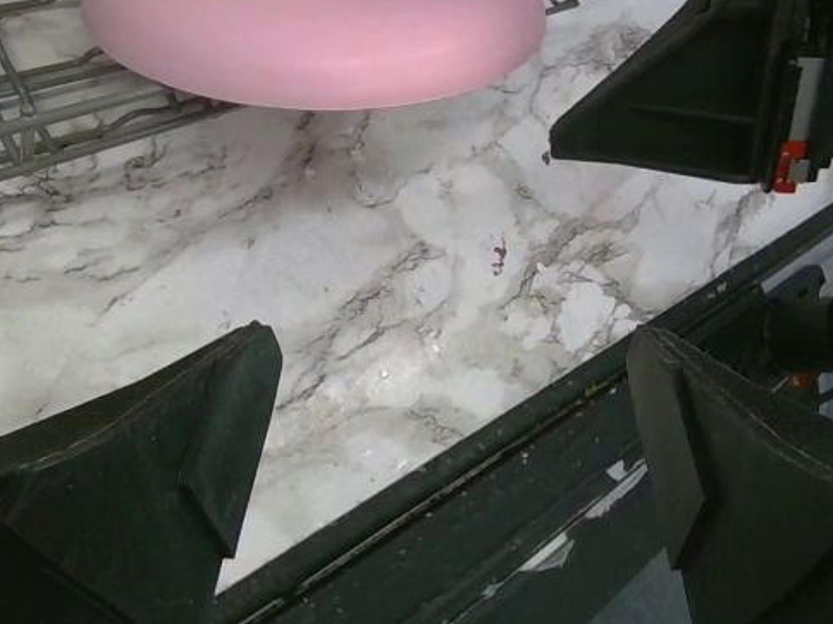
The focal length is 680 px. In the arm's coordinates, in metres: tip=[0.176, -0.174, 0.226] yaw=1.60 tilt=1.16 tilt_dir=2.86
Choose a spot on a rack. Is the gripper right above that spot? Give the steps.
Rack: at (16, 109)
Going straight down, the gripper lands at: (212, 366)
Offset right in the picture ~ -0.091 m
Offset up in the picture ~ 0.110 m
Picture right, in the arm's axes = (cos(yaw), sin(yaw)) = (cos(1.60), sin(1.60)) = (-0.029, 1.000)
Picture up, in the arm's axes = (-sin(yaw), cos(yaw)) = (-1.000, -0.029)
Move = offset right * picture right + offset up * picture up = -0.091 * (-0.029, 1.000) + 0.110 * (-1.000, -0.029) = (-0.107, -0.094) m
New position = tip + move = (0.176, -0.174) + (-0.107, -0.094) = (0.069, -0.268) m
Distance to move = sqrt((-0.107)**2 + (-0.094)**2) = 0.142 m
Lined up (within 0.02 m)? 0.142 >= 0.02, so no
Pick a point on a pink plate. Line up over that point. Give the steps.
Pink plate: at (429, 23)
Going straight down, the gripper lands at: (212, 366)
Offset right in the picture ~ 0.032 m
Offset up in the picture ~ 0.119 m
Picture right, in the arm's axes = (cos(yaw), sin(yaw)) = (cos(1.60), sin(1.60)) = (-0.029, 1.000)
Picture up, in the arm's axes = (-sin(yaw), cos(yaw)) = (-1.000, -0.029)
Move = offset right * picture right + offset up * picture up = 0.032 * (-0.029, 1.000) + 0.119 * (-1.000, -0.029) = (-0.120, 0.029) m
New position = tip + move = (0.176, -0.174) + (-0.120, 0.029) = (0.056, -0.145) m
Distance to move = sqrt((-0.120)**2 + 0.029**2) = 0.123 m
Lined up before moving (within 0.02 m)? 0.123 >= 0.02, so no
